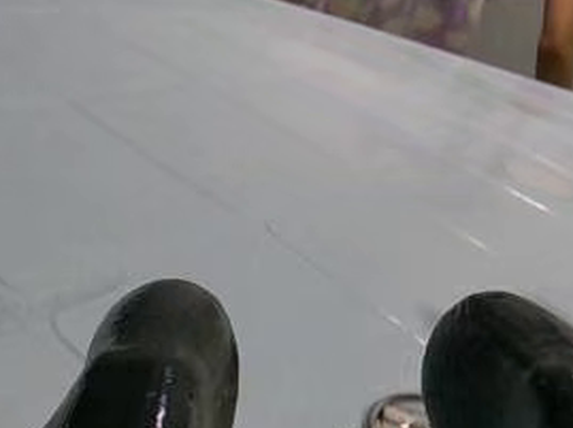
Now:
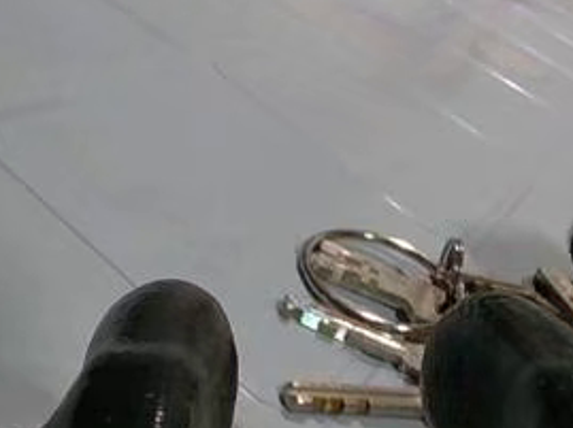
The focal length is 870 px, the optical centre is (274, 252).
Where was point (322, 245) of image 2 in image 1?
[385, 413]
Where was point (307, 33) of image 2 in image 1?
[344, 175]
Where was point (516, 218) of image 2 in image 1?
hidden
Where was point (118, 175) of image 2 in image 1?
hidden
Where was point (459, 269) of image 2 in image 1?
hidden
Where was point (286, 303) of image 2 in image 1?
out of view
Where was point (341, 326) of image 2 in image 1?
out of view
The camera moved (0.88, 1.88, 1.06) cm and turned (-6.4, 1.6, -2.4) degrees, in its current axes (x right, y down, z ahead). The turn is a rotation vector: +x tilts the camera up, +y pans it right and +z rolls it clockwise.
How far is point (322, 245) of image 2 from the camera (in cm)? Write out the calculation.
In image 1: (385, 413)
Lens distortion: small
Corrected for the turn = (385, 413) rotated by (6.4, -1.6, 2.4) degrees = (354, 318)
Shift in y = 318 - 245 = 73 px
Pixels from centre = 318 - 252 = 66 px
Depth = (focal length × move down - pixels from centre × move ahead) / shift = (870 × 1.88 - 66 × 1.06) / 73 = (1635.6 - 69.96) / 73 = 1565.64 / 73 = 21.4 cm
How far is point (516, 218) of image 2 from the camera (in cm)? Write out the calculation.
In image 1: hidden, so can't triangulate
Depth ≈ 29.3 cm
